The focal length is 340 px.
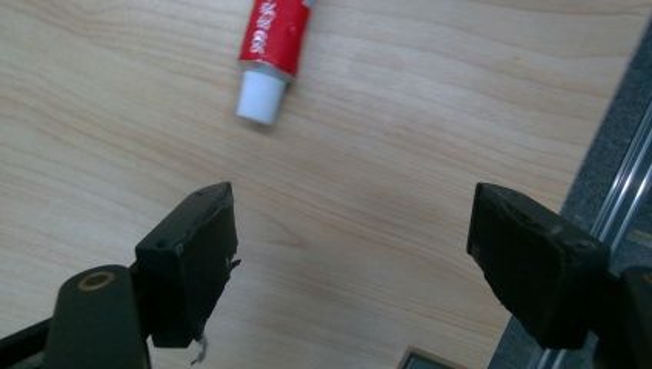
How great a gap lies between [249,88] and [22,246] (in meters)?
0.114

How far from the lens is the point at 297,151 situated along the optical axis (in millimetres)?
135

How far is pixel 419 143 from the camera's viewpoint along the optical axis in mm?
137

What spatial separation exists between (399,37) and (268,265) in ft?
0.349

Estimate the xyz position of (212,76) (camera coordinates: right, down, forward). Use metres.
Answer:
(-0.043, -0.042, 0.128)

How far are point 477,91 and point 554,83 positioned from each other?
0.033 metres

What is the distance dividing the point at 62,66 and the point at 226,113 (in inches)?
2.47

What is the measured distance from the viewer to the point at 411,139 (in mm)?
137

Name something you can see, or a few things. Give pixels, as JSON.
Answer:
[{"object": "metal rail", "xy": [615, 176]}]

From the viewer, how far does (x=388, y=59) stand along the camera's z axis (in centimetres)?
13.1

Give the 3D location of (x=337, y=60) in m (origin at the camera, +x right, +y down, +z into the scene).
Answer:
(0.005, -0.048, 0.130)

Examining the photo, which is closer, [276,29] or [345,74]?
[276,29]

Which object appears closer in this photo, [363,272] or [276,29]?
[276,29]

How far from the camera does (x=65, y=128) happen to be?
12.8cm

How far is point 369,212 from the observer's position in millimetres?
140

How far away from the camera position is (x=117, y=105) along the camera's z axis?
0.420ft

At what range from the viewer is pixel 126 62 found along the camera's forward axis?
126 millimetres
